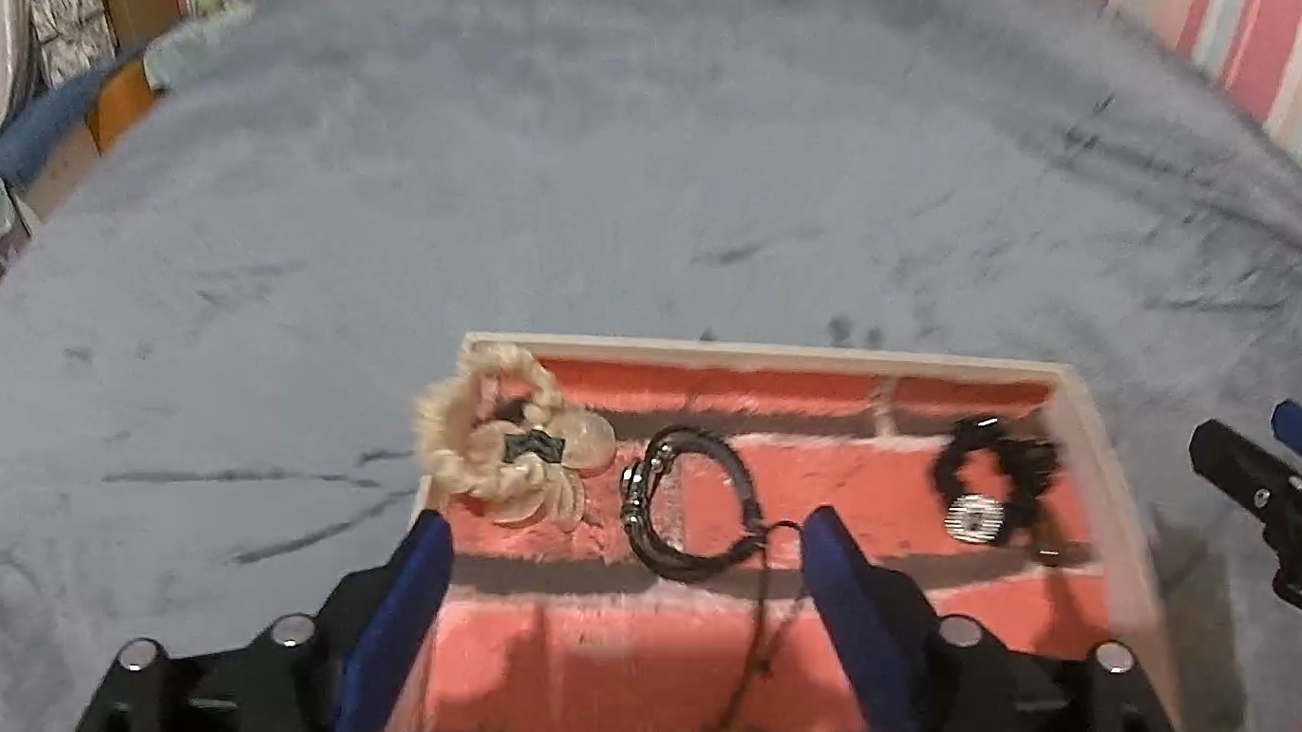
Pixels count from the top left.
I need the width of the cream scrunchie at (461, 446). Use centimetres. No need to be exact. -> around 8 centimetres
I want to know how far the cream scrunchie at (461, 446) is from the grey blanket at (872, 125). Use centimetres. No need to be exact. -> around 49 centimetres
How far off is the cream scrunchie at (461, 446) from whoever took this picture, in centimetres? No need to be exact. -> around 23 centimetres
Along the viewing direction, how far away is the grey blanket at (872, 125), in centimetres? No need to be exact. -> around 51 centimetres
